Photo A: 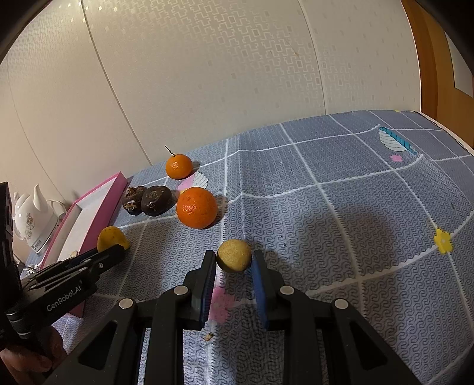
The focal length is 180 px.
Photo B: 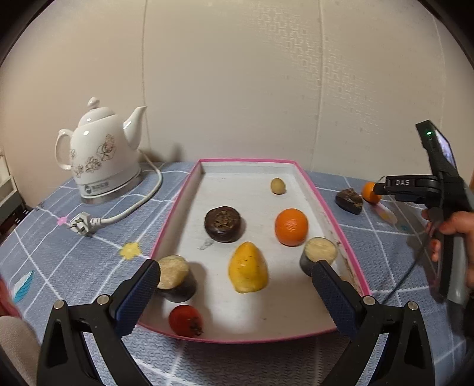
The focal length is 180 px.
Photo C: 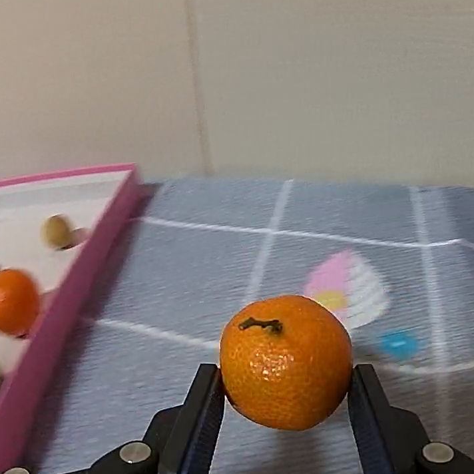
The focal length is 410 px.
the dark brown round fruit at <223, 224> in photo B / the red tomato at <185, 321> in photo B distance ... 0.109 metres
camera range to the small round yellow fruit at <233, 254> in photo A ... 0.113 metres
